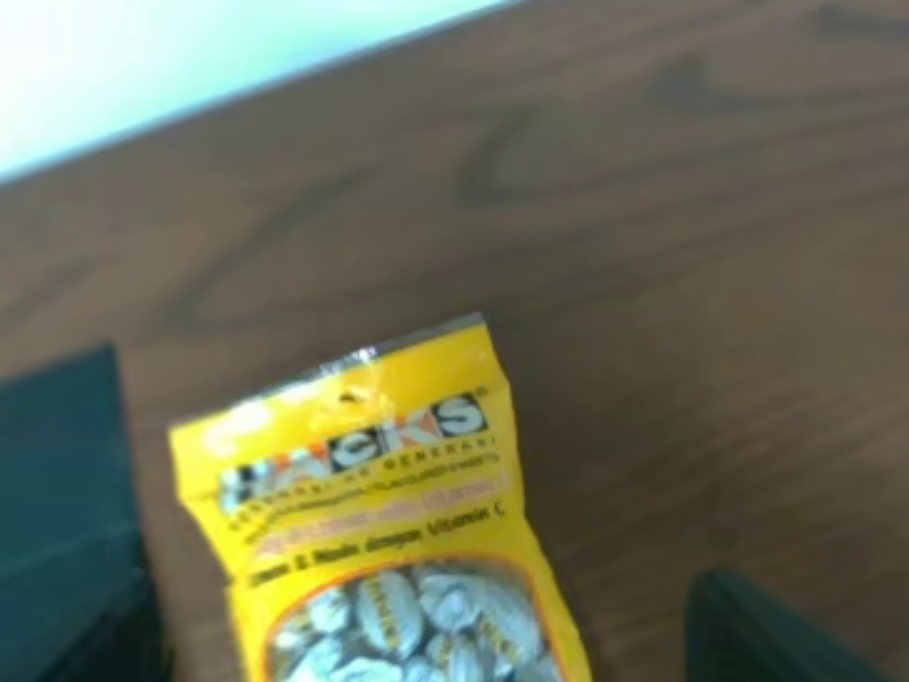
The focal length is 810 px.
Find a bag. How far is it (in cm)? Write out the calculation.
Location: (350, 488)
Endpoints: (243, 657), (540, 554)
Span in pixels = √((540 − 243)² + (657 − 554)²) = 314 px
Actual span ≈ 9.0 cm
Depth = focal length × actual span / span in pixels = 810 × 9.0 / 314 = 23.2 cm
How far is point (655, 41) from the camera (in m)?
0.353
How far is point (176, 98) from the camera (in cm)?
38.9
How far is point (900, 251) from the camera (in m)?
0.289
